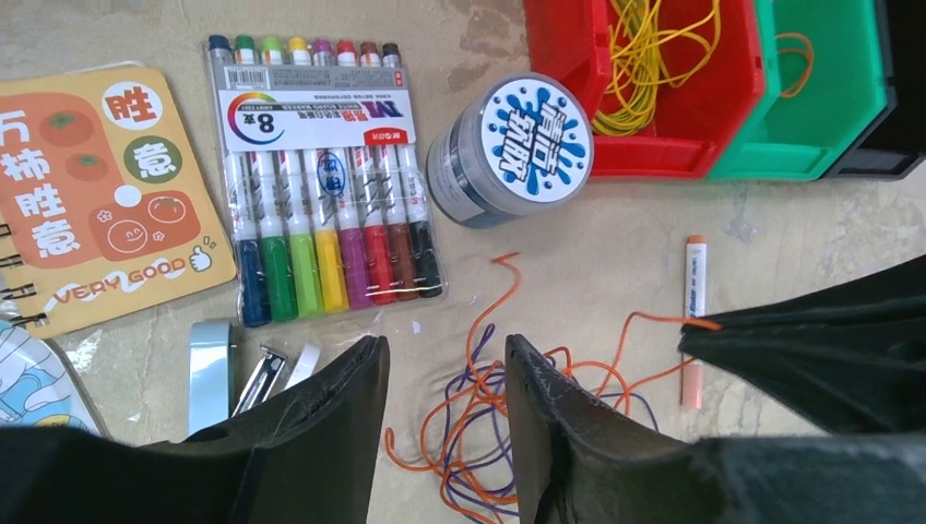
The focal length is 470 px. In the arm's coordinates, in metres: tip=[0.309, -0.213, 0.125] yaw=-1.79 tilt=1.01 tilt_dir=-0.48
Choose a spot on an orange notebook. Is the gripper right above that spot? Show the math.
Orange notebook: pixel (114, 242)
Going straight down, the gripper lands at: (374, 337)
Gap right in the picture ≈ -0.116 m
Gap up in the picture ≈ 0.041 m
Picture right, in the arm's axes = (cos(yaw), sin(yaw)) = (cos(-1.79), sin(-1.79)) = (-0.217, -0.976)
Picture up, in the arm's axes = (-sin(yaw), cos(yaw)) = (0.976, -0.217)
Move = gap right * picture right + gap up * picture up = -0.116 * (-0.217, -0.976) + 0.041 * (0.976, -0.217) = (0.065, 0.104) m
Target = tip + move = (0.309, -0.213) + (0.065, 0.104) = (0.374, -0.109) m
Distance to move = sqrt(0.065^2 + 0.104^2) = 0.123 m
Lined up (within 0.02 m)? 0.123 >= 0.02, so no
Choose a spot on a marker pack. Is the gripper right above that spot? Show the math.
Marker pack: pixel (325, 199)
Going straight down, the gripper lands at: (374, 337)
Gap right in the picture ≈ -0.029 m
Gap up in the picture ≈ 0.069 m
Picture right, in the arm's axes = (cos(yaw), sin(yaw)) = (cos(-1.79), sin(-1.79)) = (-0.217, -0.976)
Picture up, in the arm's axes = (-sin(yaw), cos(yaw)) = (0.976, -0.217)
Move = gap right * picture right + gap up * picture up = -0.029 * (-0.217, -0.976) + 0.069 * (0.976, -0.217) = (0.074, 0.013) m
Target = tip + move = (0.309, -0.213) + (0.074, 0.013) = (0.383, -0.200) m
Distance to move = sqrt(0.074^2 + 0.013^2) = 0.075 m
Lined up (within 0.02 m)? 0.075 >= 0.02, so no
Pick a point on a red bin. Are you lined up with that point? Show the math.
Red bin: pixel (676, 147)
Going straight down, the gripper lands at: (374, 337)
Gap right in the picture ≈ 0.172 m
Gap up in the picture ≈ 0.116 m
Picture right, in the arm's axes = (cos(yaw), sin(yaw)) = (cos(-1.79), sin(-1.79)) = (-0.217, -0.976)
Picture up, in the arm's axes = (-sin(yaw), cos(yaw)) = (0.976, -0.217)
Move = gap right * picture right + gap up * picture up = 0.172 * (-0.217, -0.976) + 0.116 * (0.976, -0.217) = (0.076, -0.193) m
Target = tip + move = (0.309, -0.213) + (0.076, -0.193) = (0.385, -0.406) m
Distance to move = sqrt(0.076^2 + (-0.193)^2) = 0.207 m
Lined up (within 0.02 m)? 0.207 >= 0.02, so no
